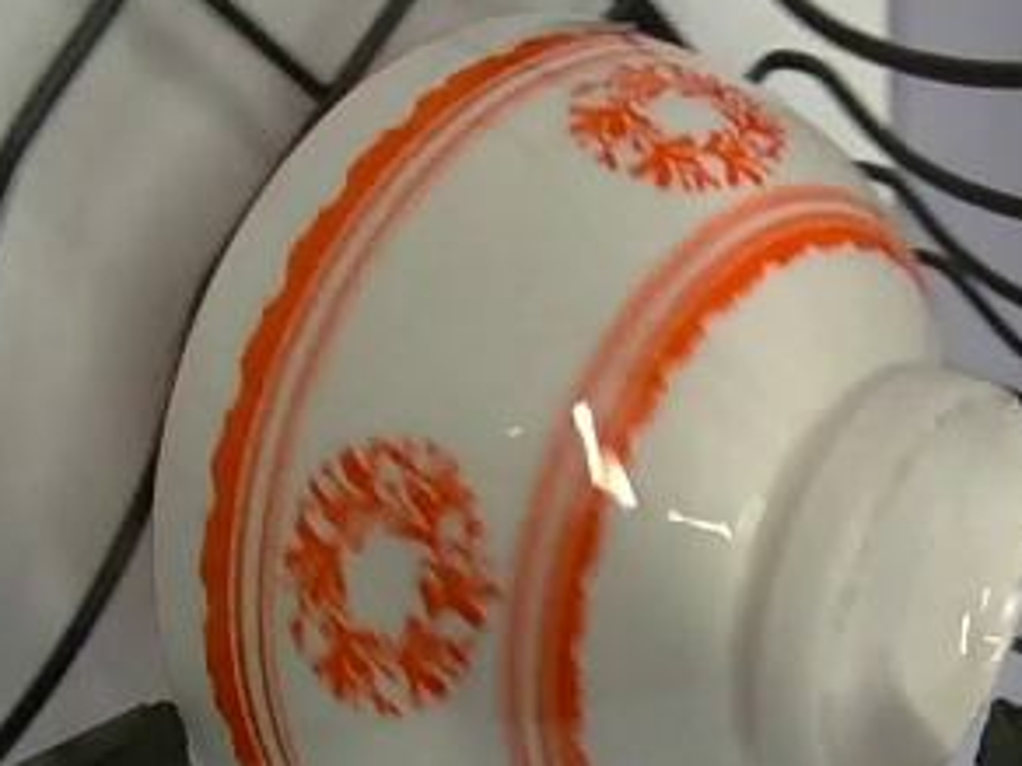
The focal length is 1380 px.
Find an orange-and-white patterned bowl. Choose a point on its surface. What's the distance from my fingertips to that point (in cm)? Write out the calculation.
Where the fingertips would meet: at (577, 741), depth ≈ 14.9 cm
Orange-and-white patterned bowl: at (593, 526), depth ≈ 11.9 cm
Ahead = object depth - fingertip depth = 11.9 - 14.9 = -3.0 cm
Right of the fingertips ≈ 0.2 cm
Down from the fingertips ≈ -2.2 cm
Straight-line distance = √(ahead² + right² + down²) = √((-3.0)² + 0.2² + (-2.2)²) = 3.7 cm
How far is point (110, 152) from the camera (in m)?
0.154
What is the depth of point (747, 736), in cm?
12.8
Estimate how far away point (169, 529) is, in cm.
13.8
